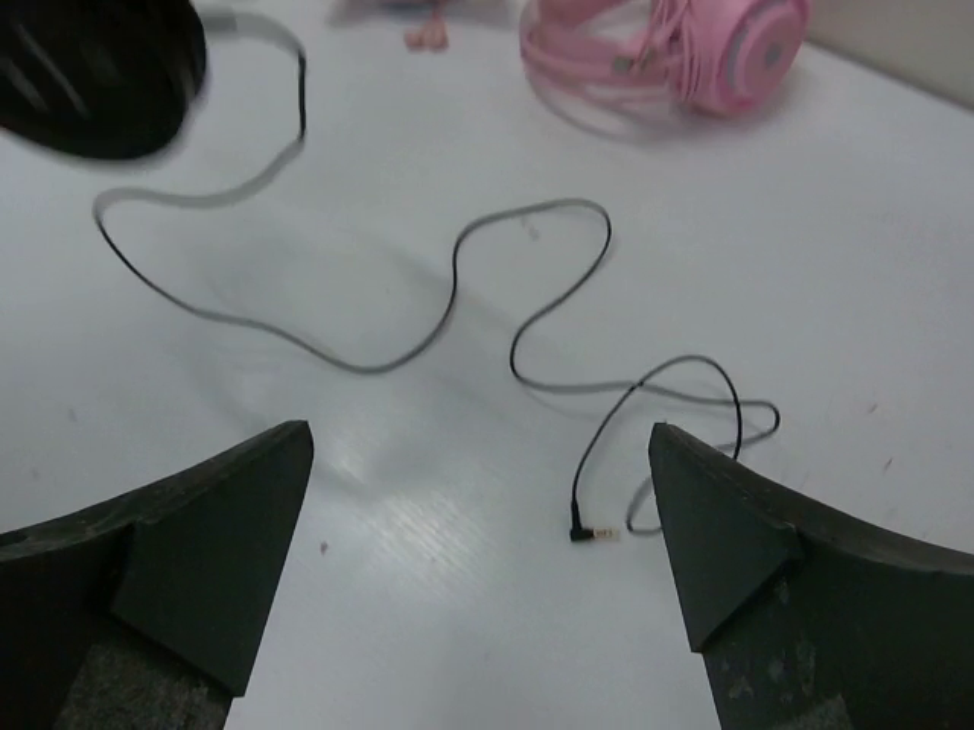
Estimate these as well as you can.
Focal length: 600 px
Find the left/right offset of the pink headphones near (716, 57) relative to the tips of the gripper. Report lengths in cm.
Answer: 15.8 right
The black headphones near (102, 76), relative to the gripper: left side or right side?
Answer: left
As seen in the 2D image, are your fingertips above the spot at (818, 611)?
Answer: yep
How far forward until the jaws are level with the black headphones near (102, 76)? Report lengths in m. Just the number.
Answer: 0.082
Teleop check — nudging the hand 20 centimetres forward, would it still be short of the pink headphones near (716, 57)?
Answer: yep
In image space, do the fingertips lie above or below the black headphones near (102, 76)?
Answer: below
